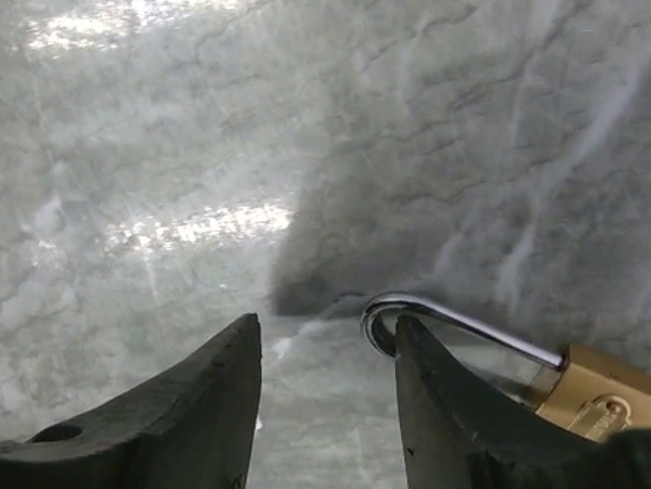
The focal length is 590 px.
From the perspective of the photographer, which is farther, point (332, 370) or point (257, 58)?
point (332, 370)

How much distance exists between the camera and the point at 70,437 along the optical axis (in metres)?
0.07

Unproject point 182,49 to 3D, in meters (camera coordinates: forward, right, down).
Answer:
(0.131, -0.032, -0.043)

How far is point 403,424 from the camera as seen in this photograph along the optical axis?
0.397 ft

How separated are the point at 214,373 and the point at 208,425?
10 millimetres

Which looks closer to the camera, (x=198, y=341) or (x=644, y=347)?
(x=644, y=347)

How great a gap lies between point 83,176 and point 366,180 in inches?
2.89

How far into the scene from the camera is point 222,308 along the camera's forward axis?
161mm

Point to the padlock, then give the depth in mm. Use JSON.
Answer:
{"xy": [601, 396], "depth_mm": 137}

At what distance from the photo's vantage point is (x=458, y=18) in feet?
0.38

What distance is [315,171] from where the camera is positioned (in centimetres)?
13.7

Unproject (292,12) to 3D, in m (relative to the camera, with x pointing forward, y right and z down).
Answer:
(0.122, -0.007, -0.048)

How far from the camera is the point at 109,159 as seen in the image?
0.485 ft

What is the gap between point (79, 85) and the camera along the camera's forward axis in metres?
0.14

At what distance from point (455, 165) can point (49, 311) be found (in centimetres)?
12.7

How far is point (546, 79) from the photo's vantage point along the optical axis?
0.380 ft

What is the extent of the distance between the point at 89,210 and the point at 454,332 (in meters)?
0.10
